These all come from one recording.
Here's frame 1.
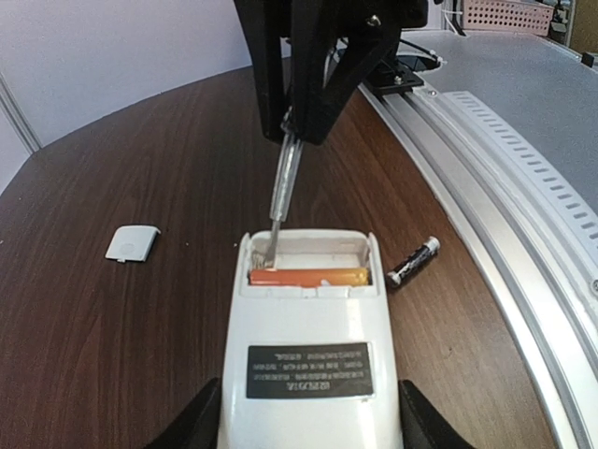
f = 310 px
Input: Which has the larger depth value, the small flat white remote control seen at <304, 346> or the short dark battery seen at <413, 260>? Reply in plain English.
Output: The short dark battery lies farther out.
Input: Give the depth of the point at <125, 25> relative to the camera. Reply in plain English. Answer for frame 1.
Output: Close to 45.4 cm.
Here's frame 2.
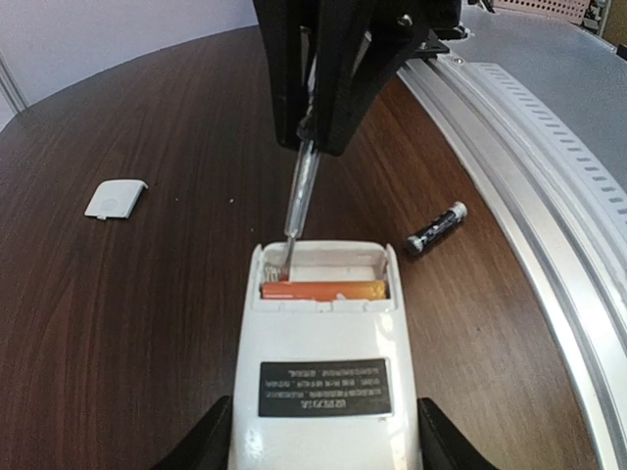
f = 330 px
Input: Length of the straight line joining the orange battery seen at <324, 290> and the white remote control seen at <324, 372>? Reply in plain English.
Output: Straight line: 3.0 cm.
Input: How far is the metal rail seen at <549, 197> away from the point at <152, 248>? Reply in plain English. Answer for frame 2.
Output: Somewhere around 25.5 cm.
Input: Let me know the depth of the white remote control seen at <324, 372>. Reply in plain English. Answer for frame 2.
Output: Depth: 8.8 cm.
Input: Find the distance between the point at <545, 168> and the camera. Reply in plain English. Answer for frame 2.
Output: It's 19.5 cm away.
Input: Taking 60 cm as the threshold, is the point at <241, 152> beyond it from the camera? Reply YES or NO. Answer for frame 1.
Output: NO
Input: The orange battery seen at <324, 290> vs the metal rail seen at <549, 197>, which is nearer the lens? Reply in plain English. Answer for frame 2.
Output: Should be the orange battery.
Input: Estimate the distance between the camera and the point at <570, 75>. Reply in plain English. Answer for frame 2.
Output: It's about 29.3 cm away.
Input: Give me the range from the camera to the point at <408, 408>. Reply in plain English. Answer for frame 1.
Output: Around 7.7 cm.
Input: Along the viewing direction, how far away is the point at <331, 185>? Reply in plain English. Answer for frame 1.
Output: Around 25.0 cm.
